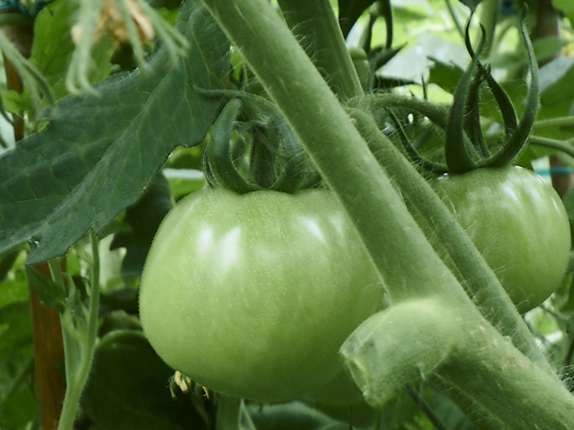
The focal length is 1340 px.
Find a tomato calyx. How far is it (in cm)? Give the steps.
Position in the image: (254, 148)
Edges: (203, 92), (306, 189)
Span in the image = √((306 − 203)² + (189 − 92)²) = 141 px
Real span ≈ 4.4 cm
Depth = focal length × real span / span in the image = 1340 × 4.4 / 141 = 41.8 cm
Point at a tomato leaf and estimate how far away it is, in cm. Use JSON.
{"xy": [58, 171], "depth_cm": 35.8}
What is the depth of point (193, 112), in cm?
36.2
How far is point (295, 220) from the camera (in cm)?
39.3
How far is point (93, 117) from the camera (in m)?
0.368
